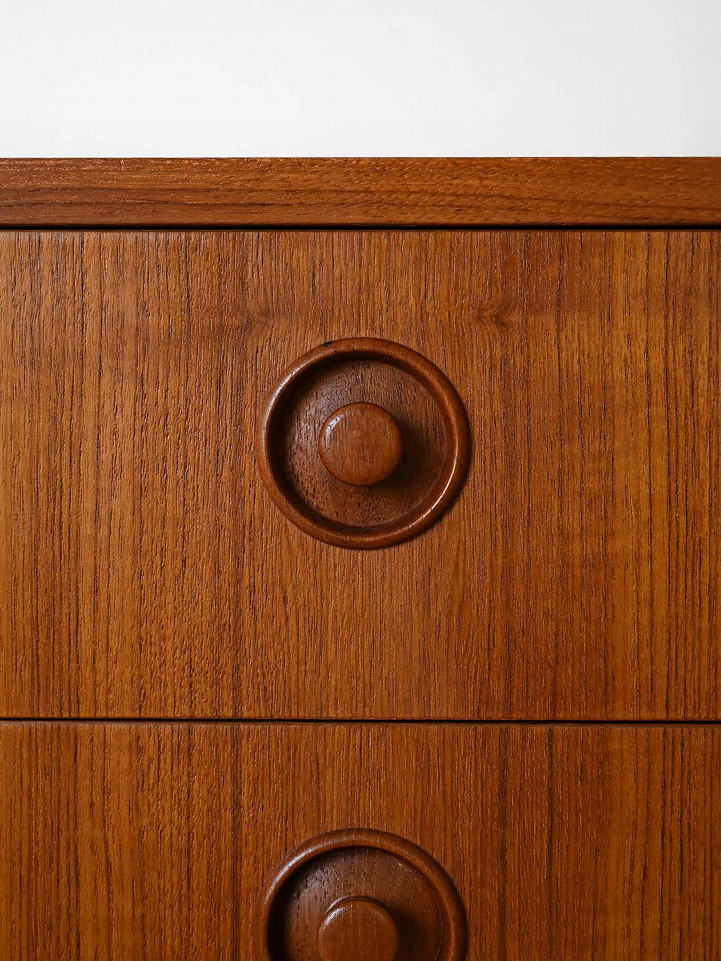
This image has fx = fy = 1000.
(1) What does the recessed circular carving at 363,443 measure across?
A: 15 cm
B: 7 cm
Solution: B
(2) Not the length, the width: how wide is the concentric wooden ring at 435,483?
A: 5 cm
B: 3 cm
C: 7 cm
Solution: C
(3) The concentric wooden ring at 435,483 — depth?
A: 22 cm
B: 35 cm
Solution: B
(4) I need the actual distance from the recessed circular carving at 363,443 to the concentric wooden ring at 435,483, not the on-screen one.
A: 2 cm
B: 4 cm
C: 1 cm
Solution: B
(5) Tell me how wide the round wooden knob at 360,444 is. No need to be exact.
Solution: 3 cm.
